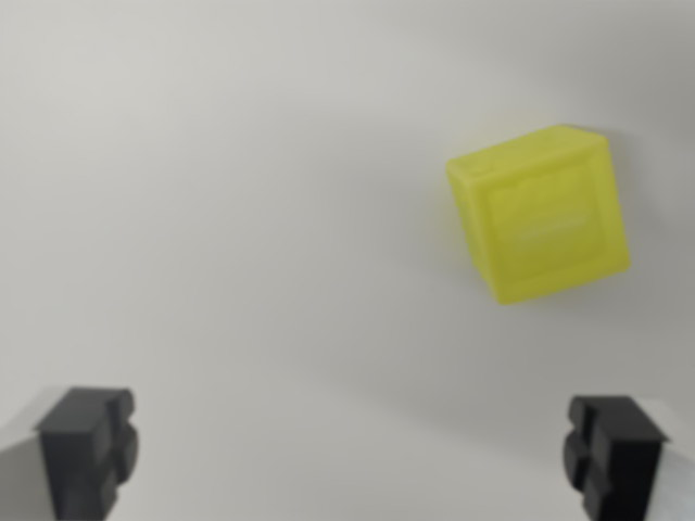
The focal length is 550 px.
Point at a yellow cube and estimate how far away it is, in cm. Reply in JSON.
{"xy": [536, 194], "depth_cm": 21.4}
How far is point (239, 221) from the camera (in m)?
0.271
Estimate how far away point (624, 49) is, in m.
0.248
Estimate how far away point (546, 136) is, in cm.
24.1
